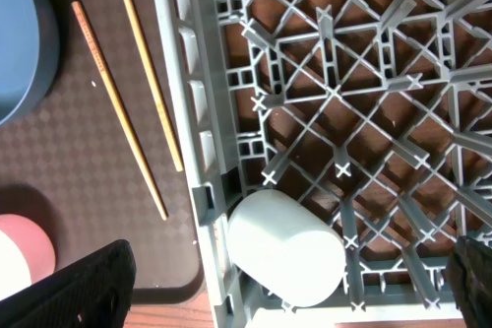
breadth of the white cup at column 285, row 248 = 6.4cm
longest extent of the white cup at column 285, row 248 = 10.0cm
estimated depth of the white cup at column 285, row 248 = 21.3cm
